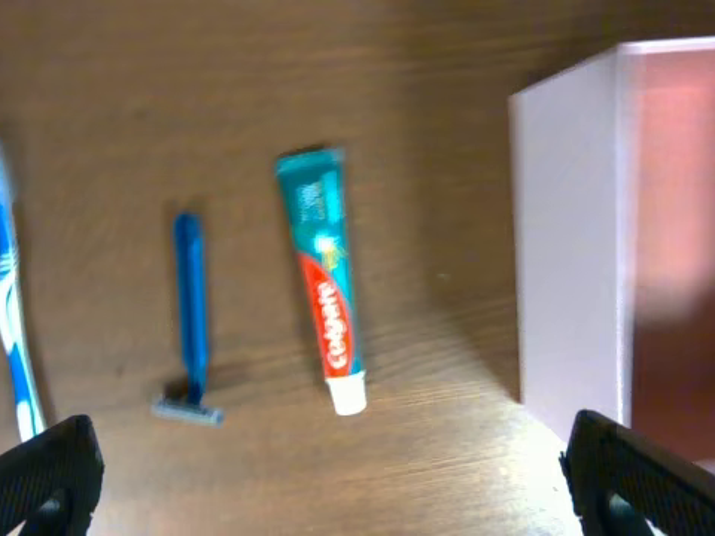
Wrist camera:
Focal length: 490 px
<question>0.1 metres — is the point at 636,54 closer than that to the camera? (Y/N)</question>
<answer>N</answer>
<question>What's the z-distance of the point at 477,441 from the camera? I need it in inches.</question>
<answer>12.0 inches</answer>
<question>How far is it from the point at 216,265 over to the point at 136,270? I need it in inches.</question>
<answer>1.7 inches</answer>
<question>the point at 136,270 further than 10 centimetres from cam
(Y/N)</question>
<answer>Y</answer>
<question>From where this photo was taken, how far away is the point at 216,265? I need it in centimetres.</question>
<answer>26.9 centimetres</answer>
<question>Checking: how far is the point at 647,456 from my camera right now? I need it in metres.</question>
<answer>0.075 metres</answer>
